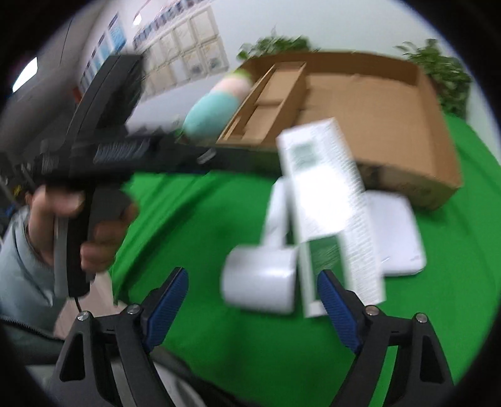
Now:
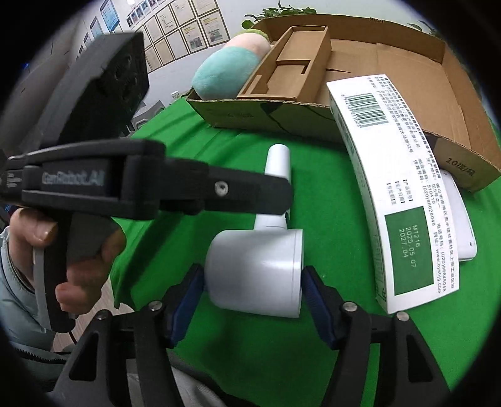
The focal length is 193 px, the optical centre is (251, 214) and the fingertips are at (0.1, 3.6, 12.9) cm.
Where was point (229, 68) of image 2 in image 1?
[213, 112]
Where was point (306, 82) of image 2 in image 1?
[273, 127]
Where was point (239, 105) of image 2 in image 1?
[217, 149]
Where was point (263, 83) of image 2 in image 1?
[241, 126]
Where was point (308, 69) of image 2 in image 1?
[277, 113]
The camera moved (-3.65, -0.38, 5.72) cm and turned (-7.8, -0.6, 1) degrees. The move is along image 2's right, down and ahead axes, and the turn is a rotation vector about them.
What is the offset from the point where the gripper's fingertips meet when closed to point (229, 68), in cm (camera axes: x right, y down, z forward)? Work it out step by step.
In image 1: (213, 112)
Lens distortion: too large to triangulate
Estimated depth ~ 21.5 cm
Right of the camera ~ -3.2 cm
Down from the camera ~ -20.9 cm
From the fingertips = (right, down, depth) - fingertips = (-3.2, -20.9, 21.5) - (0.1, 3.6, 12.9) = (-3.3, -24.5, 8.6) cm
If I closed now, would that point be between the fingertips? no
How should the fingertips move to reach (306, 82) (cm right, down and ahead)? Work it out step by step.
In image 1: (273, 127)
Lens distortion: too large to triangulate
Estimated depth ~ 19.7 cm
Right of the camera ~ 7.0 cm
Down from the camera ~ -16.9 cm
From the fingertips = (right, down, depth) - fingertips = (7.0, -16.9, 19.7) - (0.1, 3.6, 12.9) = (6.9, -20.5, 6.8) cm
If I closed now, would that point be between the fingertips? no
